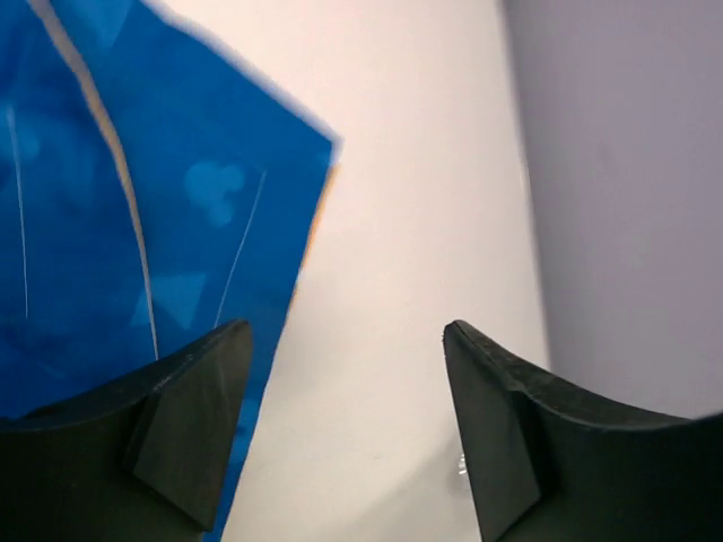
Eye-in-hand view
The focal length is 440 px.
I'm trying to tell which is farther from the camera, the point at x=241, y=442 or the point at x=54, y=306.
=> The point at x=241, y=442
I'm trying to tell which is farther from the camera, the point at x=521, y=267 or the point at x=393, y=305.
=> The point at x=521, y=267
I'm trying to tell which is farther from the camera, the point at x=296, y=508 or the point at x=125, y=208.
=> The point at x=296, y=508
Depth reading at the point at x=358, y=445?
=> Approximately 31.5 centimeters
